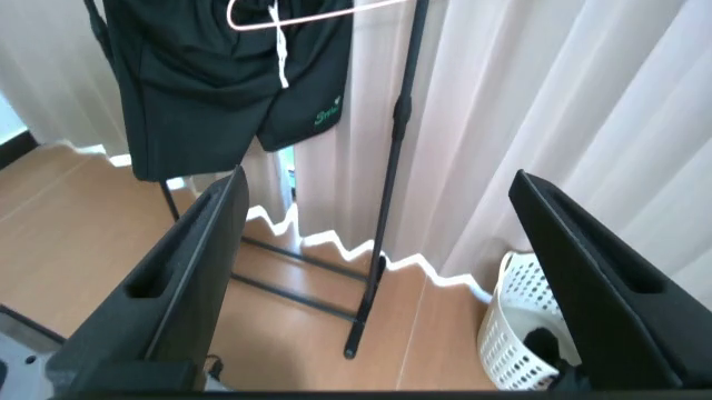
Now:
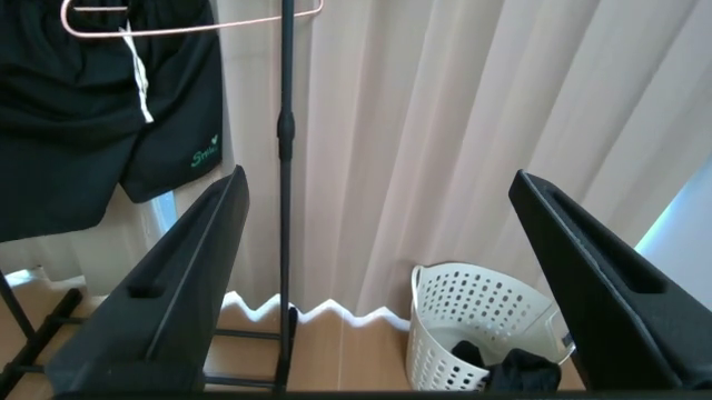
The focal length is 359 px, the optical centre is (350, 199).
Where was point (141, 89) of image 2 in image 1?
[281, 59]
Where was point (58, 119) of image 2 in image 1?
[216, 84]
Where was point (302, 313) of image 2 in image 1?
[390, 262]
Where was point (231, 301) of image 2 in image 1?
[328, 240]
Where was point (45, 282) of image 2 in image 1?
[192, 192]
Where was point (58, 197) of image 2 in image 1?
[211, 145]
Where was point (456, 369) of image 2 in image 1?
[525, 358]
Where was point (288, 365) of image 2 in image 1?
[370, 304]
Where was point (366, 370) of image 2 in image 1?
[439, 328]
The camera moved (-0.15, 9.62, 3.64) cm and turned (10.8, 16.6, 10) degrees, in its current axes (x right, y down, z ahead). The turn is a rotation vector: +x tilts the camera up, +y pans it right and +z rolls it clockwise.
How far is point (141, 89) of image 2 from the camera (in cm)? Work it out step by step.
Match in image 1: (281, 59)
Lens distortion: small
With the camera's turn undone = (281, 59) rotated by (-10.8, -16.6, -10) degrees = (151, 145)
Parallax in y = 145 - 89 = 56 px
Pixels from centre = 145 - 199 = -54 px
Depth = (focal length · move down - pixels from centre · move ahead) / parallax = (359 · 9.62 - (-54) · 3.64) / 56 = (3453.58 - (-196.56)) / 56 = 3650.14 / 56 = 65.2 cm
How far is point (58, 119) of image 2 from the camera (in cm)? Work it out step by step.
Match in image 1: (216, 84)
Lens distortion: small
With the camera's turn undone = (216, 84) rotated by (-10.8, -16.6, -10) degrees = (72, 180)
Parallax in y = 180 - 119 = 61 px
Pixels from centre = 180 - 199 = -19 px
Depth = (focal length · move down - pixels from centre · move ahead) / parallax = (359 · 9.62 - (-19) · 3.64) / 61 = (3453.58 - (-69.16)) / 61 = 3522.74 / 61 = 57.7 cm
